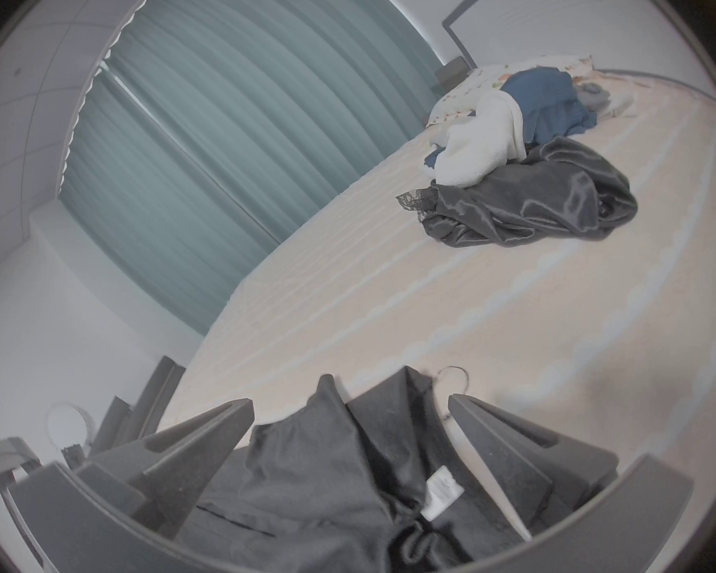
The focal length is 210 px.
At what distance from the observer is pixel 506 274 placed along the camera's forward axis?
0.174 meters

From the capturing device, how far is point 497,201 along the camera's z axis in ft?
0.639

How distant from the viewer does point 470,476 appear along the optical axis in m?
0.091

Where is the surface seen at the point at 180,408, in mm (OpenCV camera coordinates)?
(-641, 441, 552)

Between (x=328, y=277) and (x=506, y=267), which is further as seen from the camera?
(x=328, y=277)

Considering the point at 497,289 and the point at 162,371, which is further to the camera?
the point at 162,371

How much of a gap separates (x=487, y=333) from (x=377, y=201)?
50.2 cm

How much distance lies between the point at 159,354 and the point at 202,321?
604 mm

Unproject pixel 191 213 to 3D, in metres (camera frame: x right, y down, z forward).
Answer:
(-1.375, -0.620, 1.424)

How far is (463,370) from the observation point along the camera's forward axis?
0.478 ft

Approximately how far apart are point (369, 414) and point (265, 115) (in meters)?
1.677

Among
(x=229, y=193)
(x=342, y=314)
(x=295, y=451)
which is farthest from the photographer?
(x=229, y=193)

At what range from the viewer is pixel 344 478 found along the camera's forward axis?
0.130m

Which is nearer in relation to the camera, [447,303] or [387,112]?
[447,303]

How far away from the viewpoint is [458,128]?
230 mm

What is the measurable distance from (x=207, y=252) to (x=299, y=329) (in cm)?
179.2

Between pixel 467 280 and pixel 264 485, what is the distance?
0.959ft

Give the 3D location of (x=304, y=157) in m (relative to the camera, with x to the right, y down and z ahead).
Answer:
(-0.354, -0.876, 1.292)

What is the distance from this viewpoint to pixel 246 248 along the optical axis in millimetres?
1630

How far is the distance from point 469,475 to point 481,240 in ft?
0.703

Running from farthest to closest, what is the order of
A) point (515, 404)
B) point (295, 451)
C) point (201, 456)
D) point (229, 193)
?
point (229, 193)
point (295, 451)
point (515, 404)
point (201, 456)

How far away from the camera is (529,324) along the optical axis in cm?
13.3

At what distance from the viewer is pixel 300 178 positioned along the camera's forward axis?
53.89 inches
